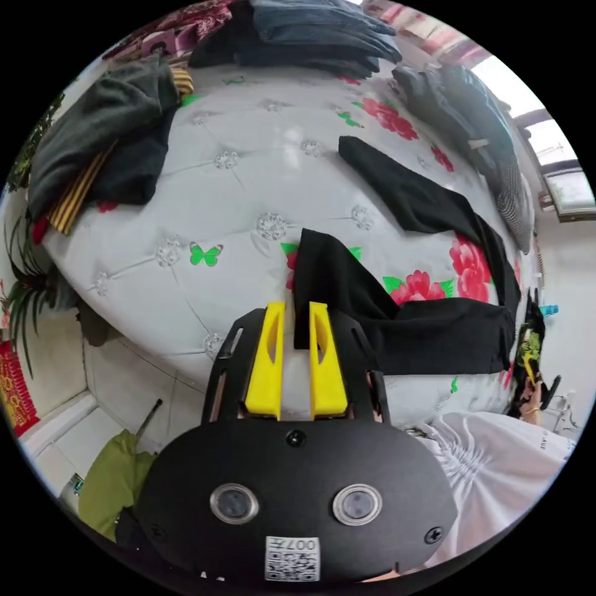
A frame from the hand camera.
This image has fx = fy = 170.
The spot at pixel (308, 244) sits 17.8 cm from the camera.
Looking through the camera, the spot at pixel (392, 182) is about 18.9 cm away.
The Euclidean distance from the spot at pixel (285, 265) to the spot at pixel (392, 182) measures 19.5 cm.
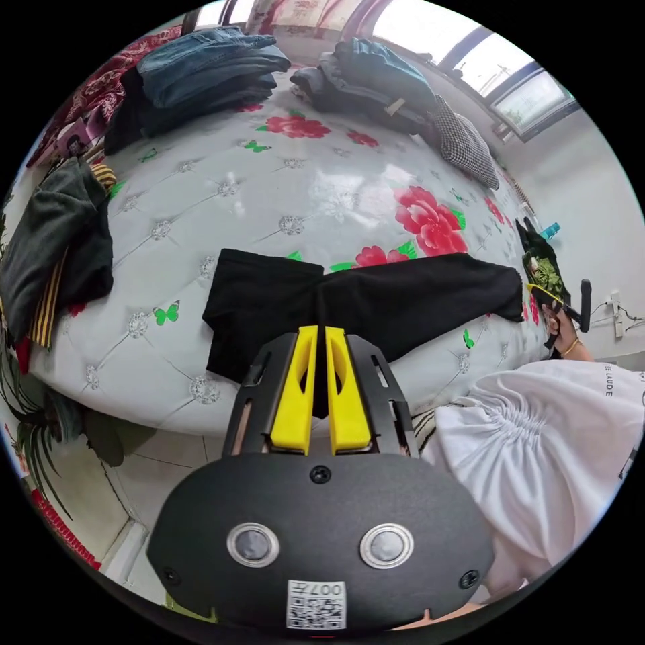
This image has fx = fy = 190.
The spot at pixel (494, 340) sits 29.8 cm from the camera.
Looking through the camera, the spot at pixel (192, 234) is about 18.6 cm away.
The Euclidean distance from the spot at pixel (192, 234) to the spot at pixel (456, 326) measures 41.0 cm.
